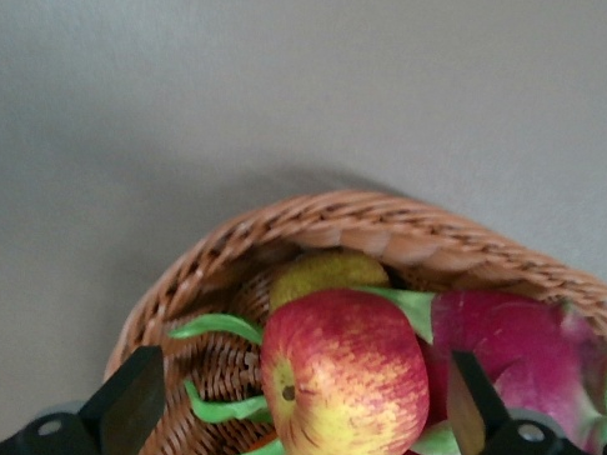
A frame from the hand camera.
Question: How far must I translate sideways so my jaws align with the red-and-yellow apple near x=346, y=379 in centimetres? Positive means right.
Answer: +1.4

Question: Please report the distance between the lens and the red-and-yellow apple near x=346, y=379. Report lengths in centimetres.
Answer: 17.1

